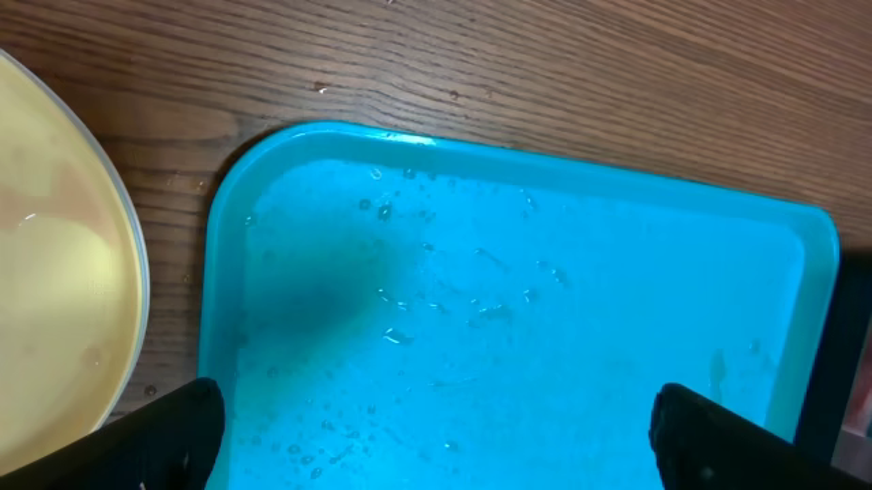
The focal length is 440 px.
[request] Along the gripper's pointing direction, how far is the fingertip plane from the yellow plate at (74,267)?
Options: 269 millimeters | 68 millimeters | 136 millimeters
[reply] 68 millimeters
[request] With 96 millimeters more along my pointing direction, would I still be short of the light blue plate at (468,291)?
Options: No | Yes
[reply] Yes
[request] Does the end effector have to travel left to line up with the light blue plate at (468,291)?
Options: No | Yes
[reply] No
[request] Please report the left/right offset of the yellow plate at (74,267) from the gripper.
Options: 132 millimeters left | 132 millimeters right
[reply] 132 millimeters left
